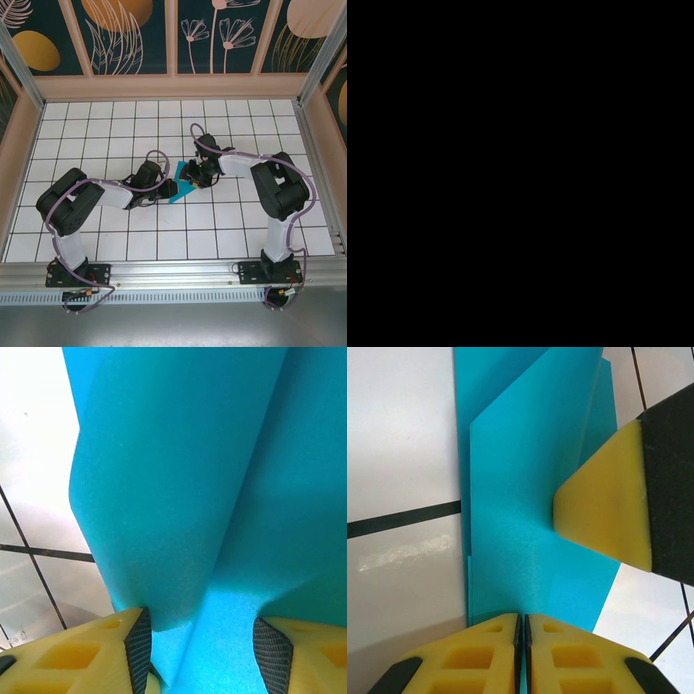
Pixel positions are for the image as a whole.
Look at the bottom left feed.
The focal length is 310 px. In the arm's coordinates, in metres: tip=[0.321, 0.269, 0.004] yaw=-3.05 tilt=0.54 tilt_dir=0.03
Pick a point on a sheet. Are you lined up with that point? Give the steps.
Sheet: at (227, 456)
Where the gripper would land: (217, 613)
Gap right in the image ≈ 0.005 m
Gap up in the image ≈ 0.051 m
Image right, in the arm's axes = (cos(yaw), sin(yaw)) = (cos(-3.05), sin(-3.05)) = (-0.996, -0.091)
Image up, in the arm's axes = (-sin(yaw), cos(yaw)) = (0.091, -0.996)
Move = gap right * image right + gap up * image up = 0.005 * (-0.996, -0.091) + 0.051 * (0.091, -0.996) = (0.000, -0.051) m
Target = tip + move = (0.321, 0.269) + (0.000, -0.051) = (0.321, 0.218) m
Length of the move = sqrt(0.000^2 + (-0.051)^2) = 0.051 m
Lined up (within 0.02 m)? 0.051 >= 0.02, so no
